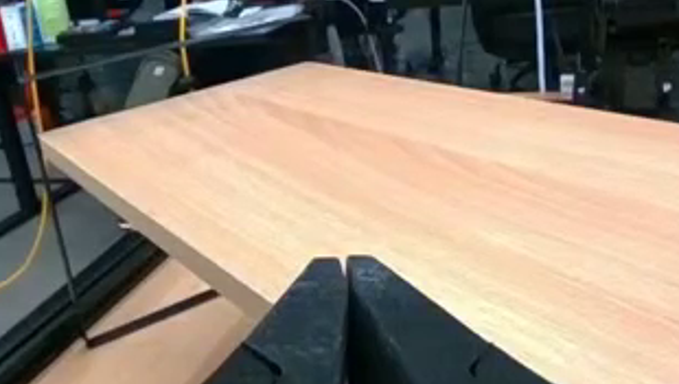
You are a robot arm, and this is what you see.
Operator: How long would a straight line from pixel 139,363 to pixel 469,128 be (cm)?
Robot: 25.2 centimetres
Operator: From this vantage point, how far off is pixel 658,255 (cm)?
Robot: 20.6 centimetres
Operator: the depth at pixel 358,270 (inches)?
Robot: 4.0 inches
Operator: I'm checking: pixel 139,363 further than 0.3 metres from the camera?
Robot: yes
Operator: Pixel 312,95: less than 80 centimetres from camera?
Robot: yes
